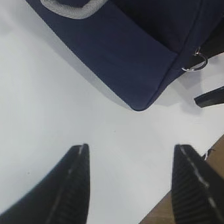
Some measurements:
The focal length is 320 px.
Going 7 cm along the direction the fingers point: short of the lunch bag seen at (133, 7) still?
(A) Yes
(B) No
(A)
